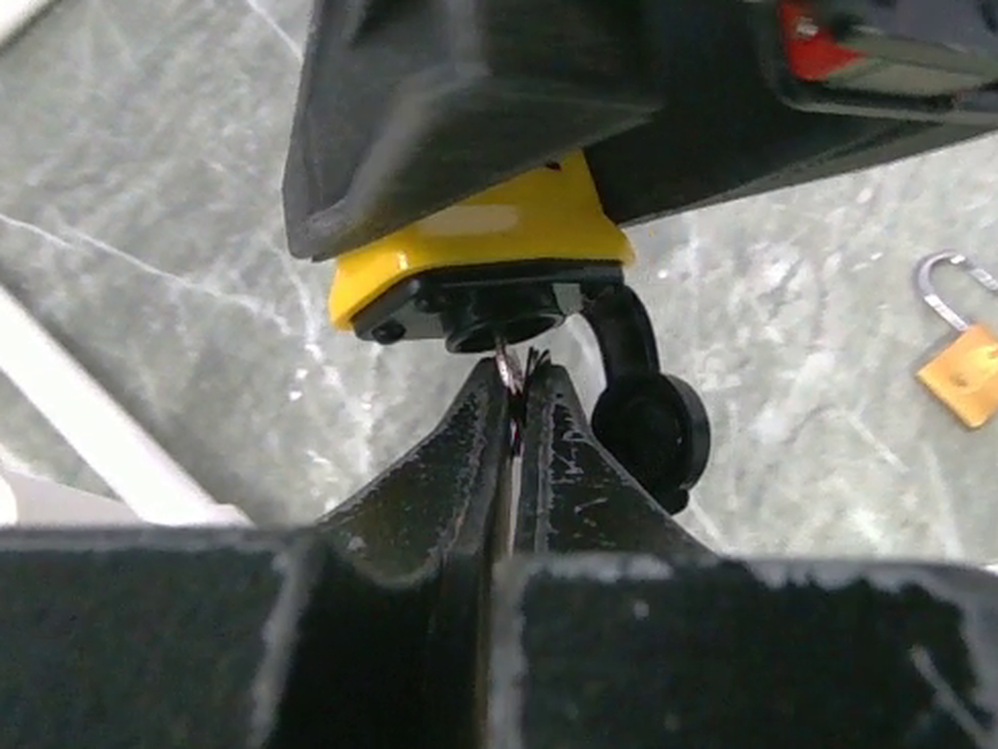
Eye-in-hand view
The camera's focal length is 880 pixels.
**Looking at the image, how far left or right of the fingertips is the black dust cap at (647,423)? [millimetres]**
About 20 mm to the right, I think.

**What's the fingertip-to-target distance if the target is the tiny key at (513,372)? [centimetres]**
My estimate: 1.7 cm.

